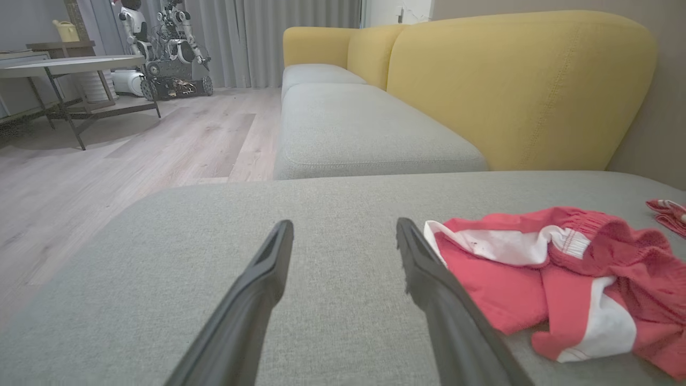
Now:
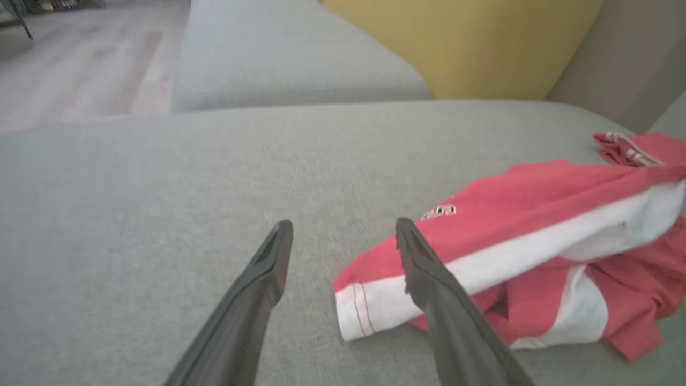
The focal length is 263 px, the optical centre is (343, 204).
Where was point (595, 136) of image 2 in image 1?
[648, 203]
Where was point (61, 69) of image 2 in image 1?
[181, 141]
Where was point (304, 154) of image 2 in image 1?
[388, 211]
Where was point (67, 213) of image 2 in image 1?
[238, 241]
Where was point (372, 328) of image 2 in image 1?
hidden
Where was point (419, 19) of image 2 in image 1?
[474, 104]
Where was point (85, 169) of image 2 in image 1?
[243, 214]
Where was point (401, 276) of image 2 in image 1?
hidden
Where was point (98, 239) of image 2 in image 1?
hidden
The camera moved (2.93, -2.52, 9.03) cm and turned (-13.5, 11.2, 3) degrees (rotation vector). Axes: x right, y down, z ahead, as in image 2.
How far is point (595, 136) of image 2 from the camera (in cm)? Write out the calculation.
Match in image 1: (648, 203)
Lens distortion: too large to triangulate
Depth ~ 35.0 cm
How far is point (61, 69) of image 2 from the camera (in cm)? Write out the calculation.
Match in image 1: (181, 141)
Lens distortion: too large to triangulate
Depth ~ 118.6 cm
